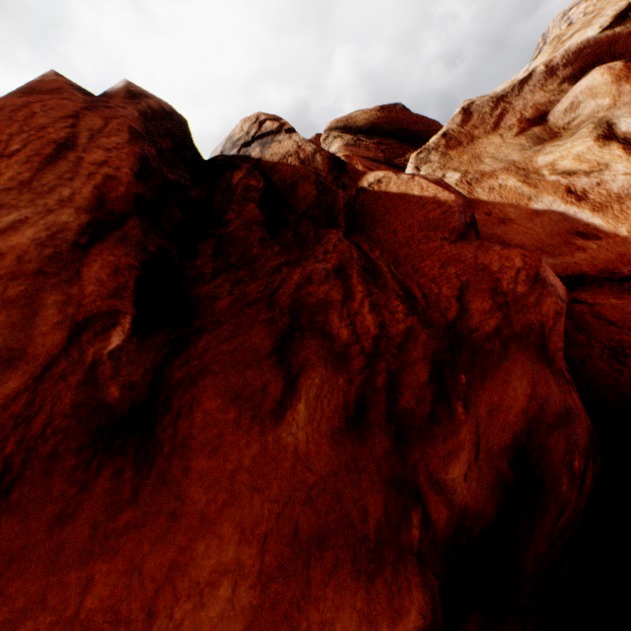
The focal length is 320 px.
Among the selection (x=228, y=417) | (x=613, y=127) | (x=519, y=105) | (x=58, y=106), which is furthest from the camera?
(x=519, y=105)

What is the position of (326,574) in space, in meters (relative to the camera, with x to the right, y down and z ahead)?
(0.07, 1.67, 2.03)

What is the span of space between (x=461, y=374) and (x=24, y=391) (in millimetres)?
3732

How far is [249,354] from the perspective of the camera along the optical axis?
2.58 m

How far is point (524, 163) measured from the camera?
7.72 meters

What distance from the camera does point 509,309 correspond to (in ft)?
12.8

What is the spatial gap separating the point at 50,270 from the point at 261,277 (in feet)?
6.59

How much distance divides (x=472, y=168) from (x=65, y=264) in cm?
891

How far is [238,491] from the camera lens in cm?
200

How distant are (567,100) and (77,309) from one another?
35.6ft

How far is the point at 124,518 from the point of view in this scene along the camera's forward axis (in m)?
1.75

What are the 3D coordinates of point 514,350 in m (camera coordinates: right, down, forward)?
(2.34, 0.41, 3.71)

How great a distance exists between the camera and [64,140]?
3164 millimetres

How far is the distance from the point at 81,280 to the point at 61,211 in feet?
2.42

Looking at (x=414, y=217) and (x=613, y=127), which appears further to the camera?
(x=613, y=127)

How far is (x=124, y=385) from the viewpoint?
231cm

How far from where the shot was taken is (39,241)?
2688mm

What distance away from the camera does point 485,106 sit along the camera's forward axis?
8602 millimetres

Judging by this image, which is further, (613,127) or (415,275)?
(613,127)

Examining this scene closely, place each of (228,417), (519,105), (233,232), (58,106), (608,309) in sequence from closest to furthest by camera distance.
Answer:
1. (228,417)
2. (58,106)
3. (233,232)
4. (608,309)
5. (519,105)

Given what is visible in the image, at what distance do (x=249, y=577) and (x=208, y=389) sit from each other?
1.13m

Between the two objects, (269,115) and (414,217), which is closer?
(414,217)

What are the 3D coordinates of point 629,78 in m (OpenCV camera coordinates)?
(6.91, -5.22, 6.94)
